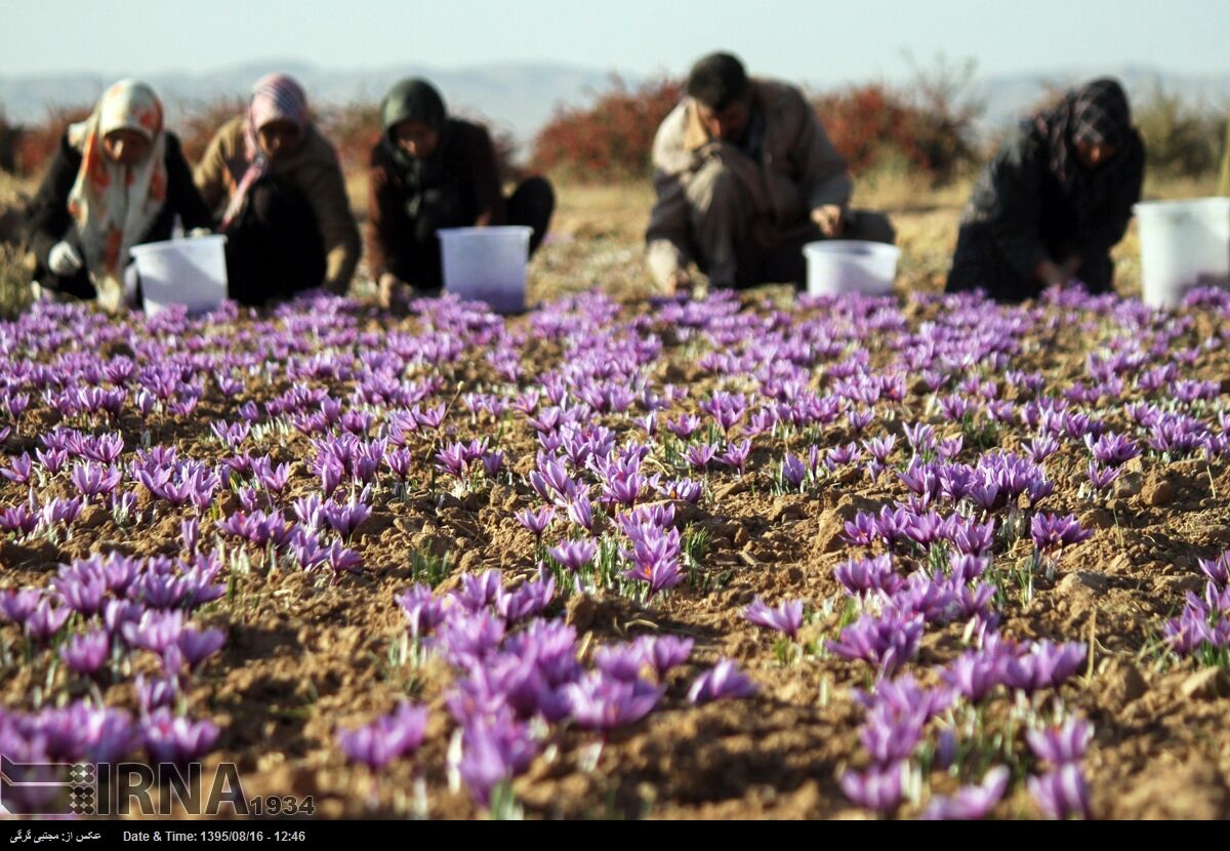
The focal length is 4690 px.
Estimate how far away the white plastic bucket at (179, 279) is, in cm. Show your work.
Opposite edges: (135, 269), (227, 269)
Physical size ≈ 28.4 cm
Size in pixels = 227 - 135 = 92 px
Depth = focal length · physical size / size in pixels = 4690 · 28.4 / 92 = 1447.8 cm
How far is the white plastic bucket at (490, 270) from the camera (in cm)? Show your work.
Opposite edges: (441, 270), (527, 270)
Physical size ≈ 27.0 cm
Size in pixels = 527 - 441 = 86 px
Depth = focal length · physical size / size in pixels = 4690 · 27.0 / 86 = 1472.4 cm
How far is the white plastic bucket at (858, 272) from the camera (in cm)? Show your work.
Opposite edges: (804, 256), (901, 254)
Physical size ≈ 30.5 cm
Size in pixels = √((901 - 804)² + (256 - 254)²) = 97 px
Depth = focal length · physical size / size in pixels = 4690 · 30.5 / 97 = 1474.7 cm
